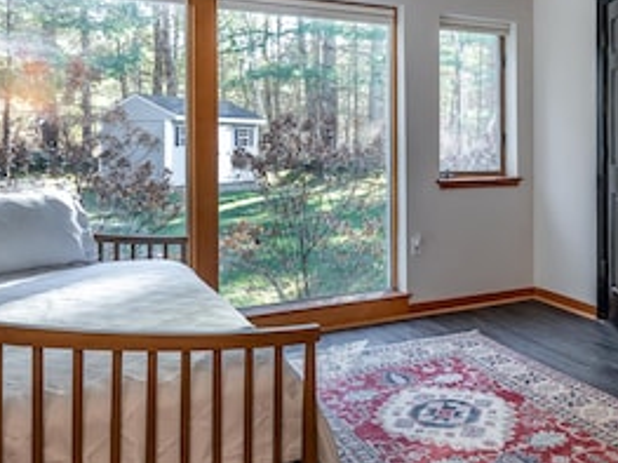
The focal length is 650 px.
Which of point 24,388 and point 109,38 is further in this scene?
point 109,38

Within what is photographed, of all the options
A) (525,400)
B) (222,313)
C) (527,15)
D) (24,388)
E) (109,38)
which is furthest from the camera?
(527,15)

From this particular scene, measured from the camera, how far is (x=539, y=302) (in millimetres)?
4743

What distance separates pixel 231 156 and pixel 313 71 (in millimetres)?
744

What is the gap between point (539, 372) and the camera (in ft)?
10.9

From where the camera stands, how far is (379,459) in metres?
2.60

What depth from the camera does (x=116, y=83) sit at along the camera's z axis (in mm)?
3823

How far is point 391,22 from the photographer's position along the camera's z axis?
14.2ft

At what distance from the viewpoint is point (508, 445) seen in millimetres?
2588

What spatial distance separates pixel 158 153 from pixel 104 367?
7.40 ft

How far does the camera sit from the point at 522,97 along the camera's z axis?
4629 millimetres

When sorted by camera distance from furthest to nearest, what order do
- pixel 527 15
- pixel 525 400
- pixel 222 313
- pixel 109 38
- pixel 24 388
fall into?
pixel 527 15, pixel 109 38, pixel 525 400, pixel 222 313, pixel 24 388

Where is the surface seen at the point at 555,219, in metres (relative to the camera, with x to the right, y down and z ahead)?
(1.80, -0.07, 4.56)

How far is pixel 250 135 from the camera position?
4.13m

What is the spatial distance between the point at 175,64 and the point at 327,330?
72.4 inches

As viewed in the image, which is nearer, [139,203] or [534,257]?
[139,203]

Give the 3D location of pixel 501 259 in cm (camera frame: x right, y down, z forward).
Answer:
(143, 21, 473)

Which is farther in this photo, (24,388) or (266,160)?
(266,160)

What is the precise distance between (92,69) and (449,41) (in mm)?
2296

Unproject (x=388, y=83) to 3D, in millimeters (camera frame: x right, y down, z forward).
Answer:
(555, -1021, 4406)

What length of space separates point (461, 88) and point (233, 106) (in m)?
1.64

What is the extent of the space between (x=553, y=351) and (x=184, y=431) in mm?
2507

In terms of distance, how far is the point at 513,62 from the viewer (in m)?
4.60
